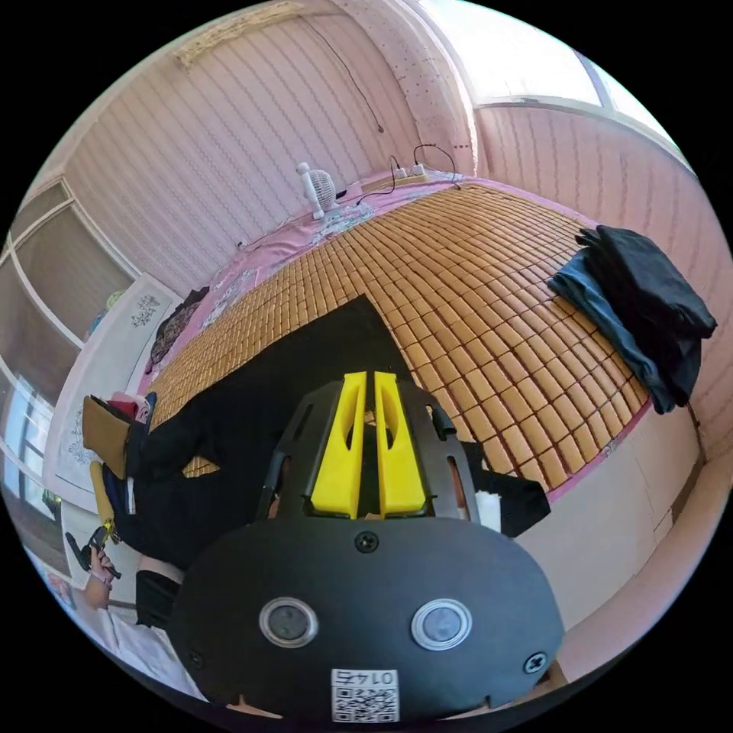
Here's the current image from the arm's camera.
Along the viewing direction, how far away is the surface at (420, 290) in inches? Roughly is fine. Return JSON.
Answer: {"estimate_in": 15}
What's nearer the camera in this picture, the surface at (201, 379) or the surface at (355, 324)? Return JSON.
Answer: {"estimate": "surface at (355, 324)"}
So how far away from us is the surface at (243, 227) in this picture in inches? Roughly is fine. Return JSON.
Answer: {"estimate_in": 56}
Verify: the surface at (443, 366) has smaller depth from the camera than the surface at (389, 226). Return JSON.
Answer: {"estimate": true}
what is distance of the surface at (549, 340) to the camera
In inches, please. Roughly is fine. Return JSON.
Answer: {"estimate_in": 9}
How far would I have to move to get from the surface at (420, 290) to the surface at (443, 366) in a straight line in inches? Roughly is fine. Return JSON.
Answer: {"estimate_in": 7}
